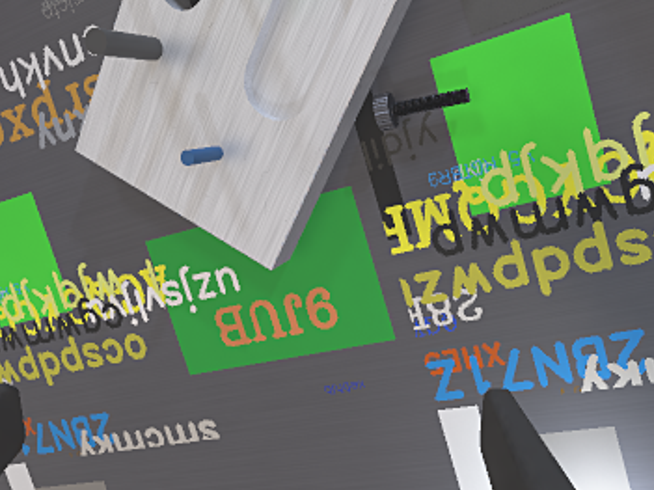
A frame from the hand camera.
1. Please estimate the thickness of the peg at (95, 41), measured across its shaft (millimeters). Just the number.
10
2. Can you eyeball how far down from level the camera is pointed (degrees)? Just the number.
65
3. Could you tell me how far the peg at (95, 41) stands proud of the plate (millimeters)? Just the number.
32
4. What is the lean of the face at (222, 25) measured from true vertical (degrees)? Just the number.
90
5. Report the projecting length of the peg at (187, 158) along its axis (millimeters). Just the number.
21
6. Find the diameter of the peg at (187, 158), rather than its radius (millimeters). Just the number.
6
